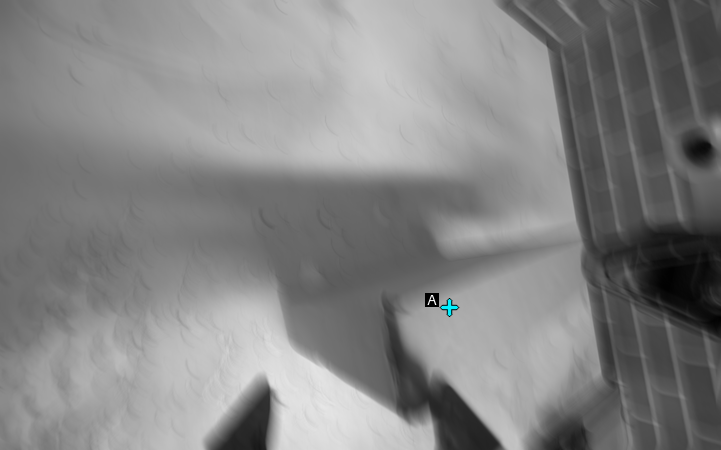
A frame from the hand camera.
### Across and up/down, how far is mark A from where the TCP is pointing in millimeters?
Shift 42 mm to the right and 19 mm up.

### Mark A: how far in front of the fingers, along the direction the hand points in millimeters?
Mark A is 21 mm ahead.

